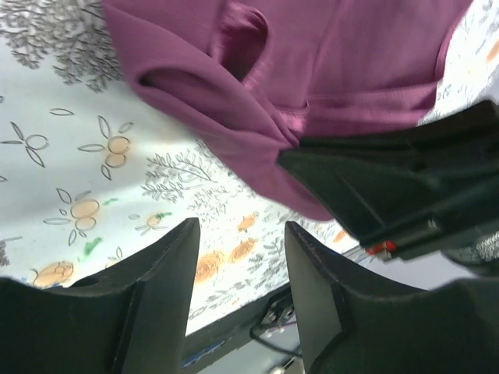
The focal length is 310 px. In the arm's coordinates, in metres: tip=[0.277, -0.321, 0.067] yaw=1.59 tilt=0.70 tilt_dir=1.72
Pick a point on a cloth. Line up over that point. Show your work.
Cloth: pixel (259, 74)
Going straight down, the gripper lands at: (187, 174)
Error right in the picture ≈ 0.047 m
Error up in the picture ≈ 0.049 m
Picture right, in the arm's axes = (cos(yaw), sin(yaw)) = (cos(1.59), sin(1.59)) = (-0.019, 1.000)
Picture up, in the arm's axes = (-sin(yaw), cos(yaw)) = (-1.000, -0.019)
Move = error right · picture right + error up · picture up = 0.047 · (-0.019, 1.000) + 0.049 · (-1.000, -0.019) = (-0.050, 0.046) m
Goal = tip + move = (0.277, -0.321) + (-0.050, 0.046) = (0.227, -0.275) m
Length of the move = √((-0.050)² + 0.046²) = 0.068 m
Lined up already (within 0.02 m)? 0.068 ≥ 0.02, so no
